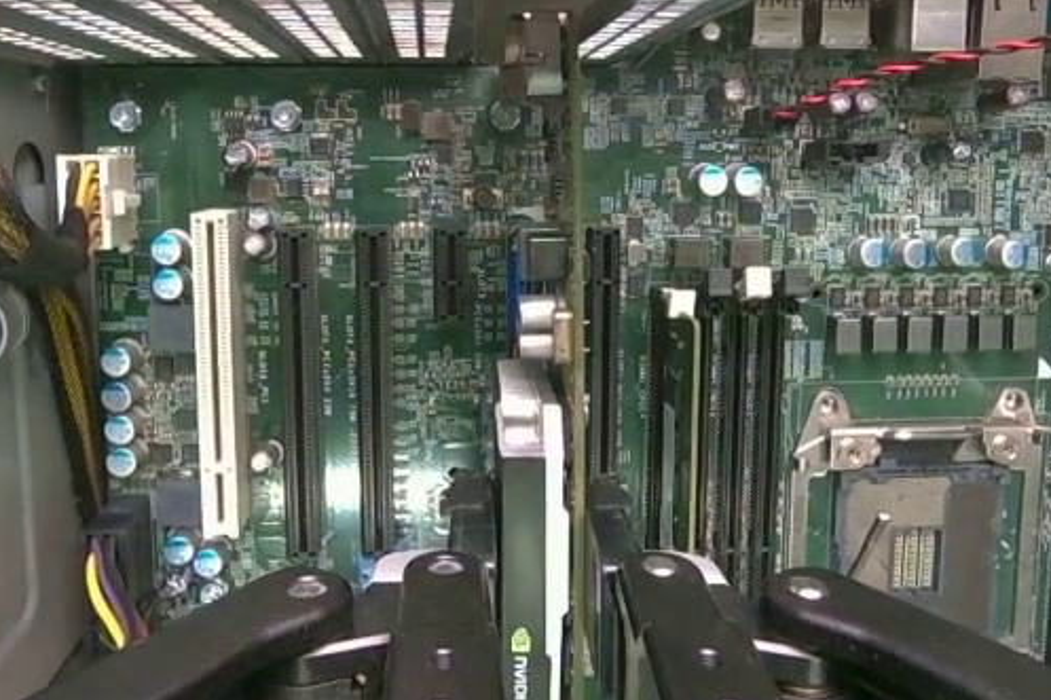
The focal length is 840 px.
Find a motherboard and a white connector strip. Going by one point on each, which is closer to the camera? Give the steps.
Motherboard: pixel (830, 292), depth ~ 23.6 cm
White connector strip: pixel (218, 295), depth ~ 21.2 cm
Depths: 21.2 < 23.6
Closer to the camera: white connector strip
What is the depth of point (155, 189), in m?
0.221
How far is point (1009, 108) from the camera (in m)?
0.225
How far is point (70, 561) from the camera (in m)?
0.219
